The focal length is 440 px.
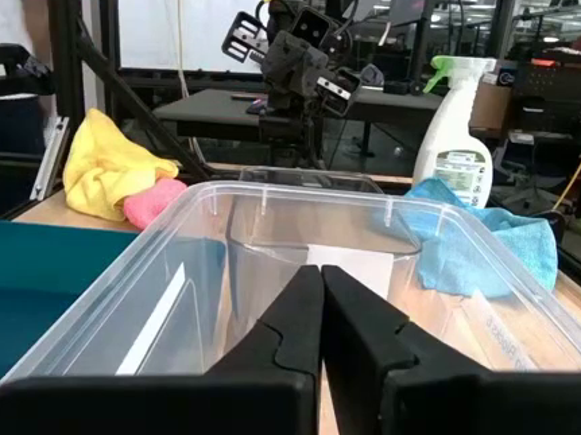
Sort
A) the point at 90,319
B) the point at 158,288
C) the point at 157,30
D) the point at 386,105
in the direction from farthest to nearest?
the point at 157,30, the point at 386,105, the point at 158,288, the point at 90,319

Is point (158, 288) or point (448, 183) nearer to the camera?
point (158, 288)

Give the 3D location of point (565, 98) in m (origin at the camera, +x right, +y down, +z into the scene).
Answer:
(1.382, -0.598, 2.204)

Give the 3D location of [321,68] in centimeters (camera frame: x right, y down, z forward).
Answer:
(4.0, -19.4, 56.6)

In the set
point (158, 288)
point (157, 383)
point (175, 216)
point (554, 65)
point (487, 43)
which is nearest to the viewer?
point (157, 383)

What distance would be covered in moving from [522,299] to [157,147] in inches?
28.90

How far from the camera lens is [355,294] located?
8.8 centimetres

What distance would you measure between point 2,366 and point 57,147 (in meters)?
0.527

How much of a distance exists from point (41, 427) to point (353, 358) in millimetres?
51

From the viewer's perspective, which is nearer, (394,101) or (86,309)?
(86,309)

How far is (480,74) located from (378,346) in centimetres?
66.3

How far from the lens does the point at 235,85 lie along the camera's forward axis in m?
2.985

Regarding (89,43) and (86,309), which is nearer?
(86,309)

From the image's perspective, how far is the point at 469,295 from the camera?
244mm

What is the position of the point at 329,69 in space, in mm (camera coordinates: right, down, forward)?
(52, -198, 583)

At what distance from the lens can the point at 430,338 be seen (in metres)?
0.070

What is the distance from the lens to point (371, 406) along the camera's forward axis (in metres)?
0.066

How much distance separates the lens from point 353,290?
0.297ft

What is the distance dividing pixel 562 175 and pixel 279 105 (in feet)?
10.872

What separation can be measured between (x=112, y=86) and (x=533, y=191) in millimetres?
3559

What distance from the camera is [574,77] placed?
216.3 cm

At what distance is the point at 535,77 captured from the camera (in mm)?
2185

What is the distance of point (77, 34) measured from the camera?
26.36 inches
